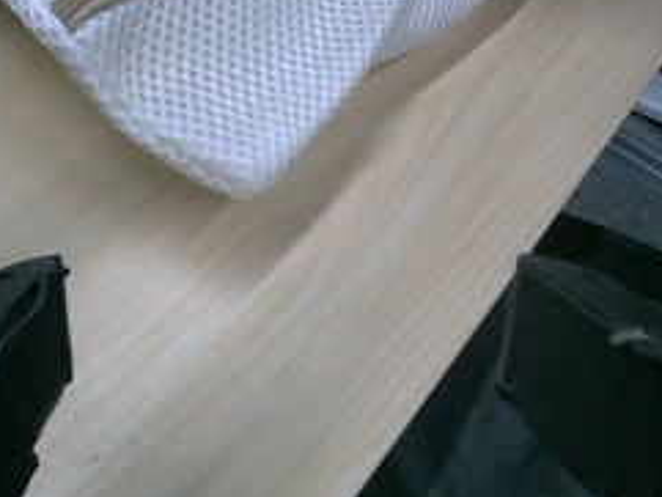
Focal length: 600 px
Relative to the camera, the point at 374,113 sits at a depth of 239mm.
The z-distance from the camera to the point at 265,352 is 178mm.
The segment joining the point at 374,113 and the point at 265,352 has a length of 110mm.
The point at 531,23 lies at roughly 289mm from the camera.
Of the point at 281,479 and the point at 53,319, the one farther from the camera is the point at 281,479.
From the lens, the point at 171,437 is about 159mm away.
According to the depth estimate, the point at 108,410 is 158mm from the camera.
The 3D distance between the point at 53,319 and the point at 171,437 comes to 82mm.
